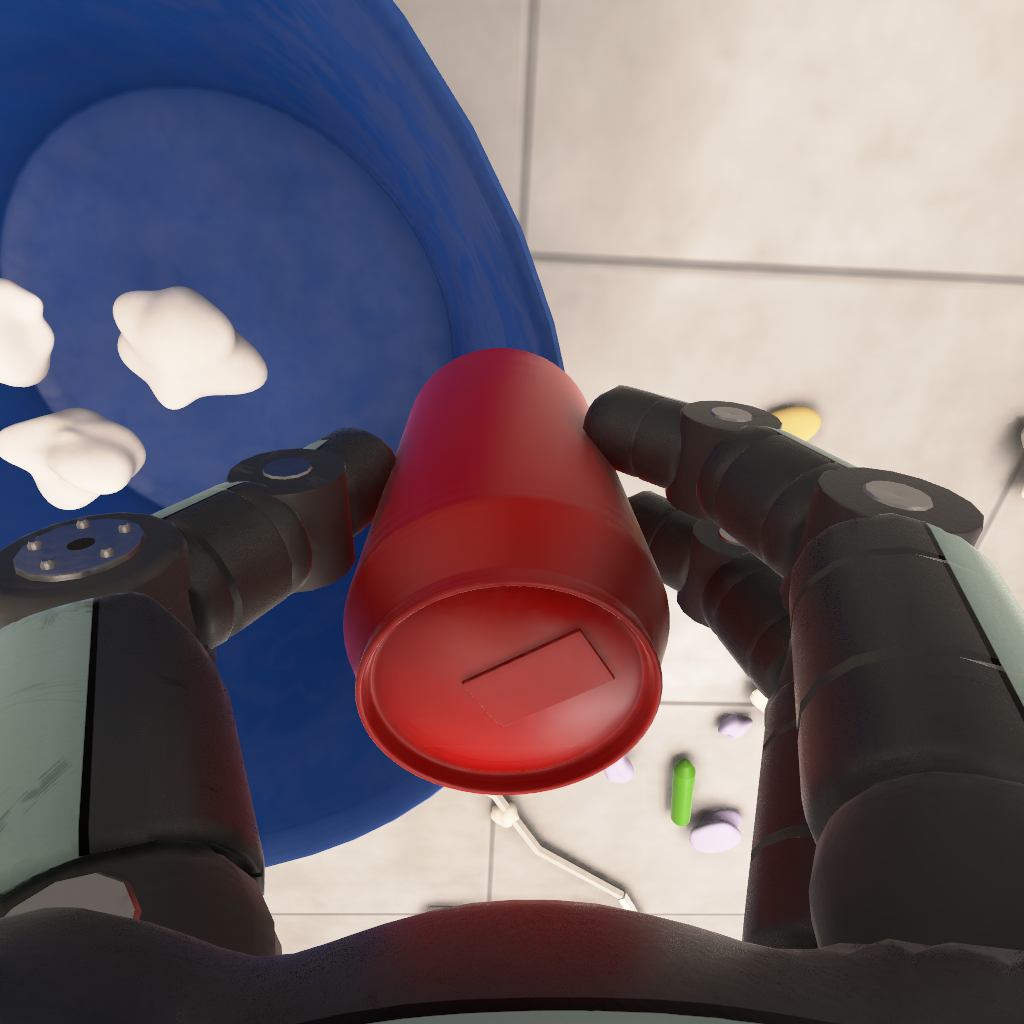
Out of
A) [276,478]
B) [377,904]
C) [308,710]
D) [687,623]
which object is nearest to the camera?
[276,478]

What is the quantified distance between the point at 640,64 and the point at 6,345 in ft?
1.707

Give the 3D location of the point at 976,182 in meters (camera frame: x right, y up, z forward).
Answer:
(0.429, 0.305, 0.524)

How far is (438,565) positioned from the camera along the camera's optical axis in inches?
3.68

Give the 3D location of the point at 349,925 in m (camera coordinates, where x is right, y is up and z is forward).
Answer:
(-0.326, -0.829, 1.137)

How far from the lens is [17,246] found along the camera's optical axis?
1.721 feet

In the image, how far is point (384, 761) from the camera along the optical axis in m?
0.419

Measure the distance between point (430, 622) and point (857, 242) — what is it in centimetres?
63.4

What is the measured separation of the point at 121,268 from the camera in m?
0.539

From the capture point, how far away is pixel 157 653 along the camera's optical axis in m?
0.073

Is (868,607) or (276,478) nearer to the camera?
(868,607)

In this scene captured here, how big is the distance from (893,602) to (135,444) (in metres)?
0.479

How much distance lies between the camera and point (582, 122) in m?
0.495

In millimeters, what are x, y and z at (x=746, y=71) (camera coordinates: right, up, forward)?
(199, 373, 480)

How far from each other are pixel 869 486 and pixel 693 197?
1.746 ft

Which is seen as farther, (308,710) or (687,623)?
(687,623)

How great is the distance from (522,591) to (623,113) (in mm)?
546

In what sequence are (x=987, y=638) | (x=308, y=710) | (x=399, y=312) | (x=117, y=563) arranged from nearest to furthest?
(x=987, y=638) < (x=117, y=563) < (x=308, y=710) < (x=399, y=312)

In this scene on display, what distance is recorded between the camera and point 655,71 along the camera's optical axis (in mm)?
479

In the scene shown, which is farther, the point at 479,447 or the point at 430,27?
the point at 430,27

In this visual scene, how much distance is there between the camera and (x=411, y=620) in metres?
0.095

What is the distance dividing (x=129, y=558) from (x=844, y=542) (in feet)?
0.346

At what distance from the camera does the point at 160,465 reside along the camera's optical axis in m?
0.639
